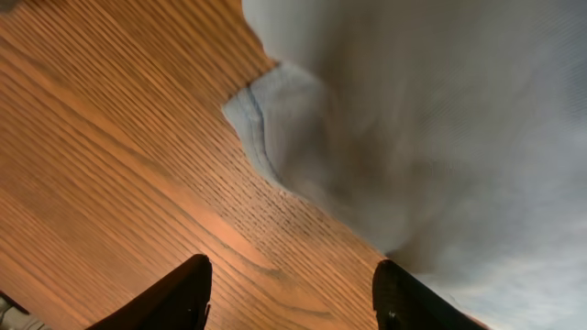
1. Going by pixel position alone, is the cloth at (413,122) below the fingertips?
No
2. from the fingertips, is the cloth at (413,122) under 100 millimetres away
Yes
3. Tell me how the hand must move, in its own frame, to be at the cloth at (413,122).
Right: 47 millimetres, then up: 37 millimetres, then forward: 40 millimetres
